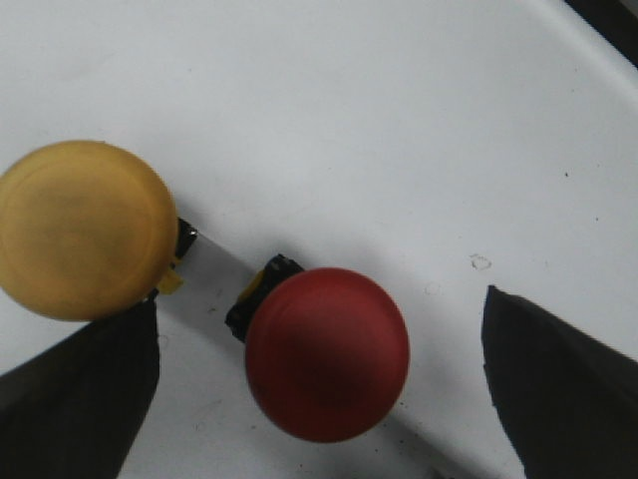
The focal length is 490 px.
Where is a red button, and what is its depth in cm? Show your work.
Location: (329, 348)
Edge pixels: (326, 268), (326, 441)
Size in the image = 441 - 268 = 173 px
Physical size ~ 3.8 cm
Distance from the camera = focal length * physical size / size in the image = 490 * 3.8 / 173 = 10.8 cm
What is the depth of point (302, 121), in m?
0.193
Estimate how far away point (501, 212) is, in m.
0.207
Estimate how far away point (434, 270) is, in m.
0.199
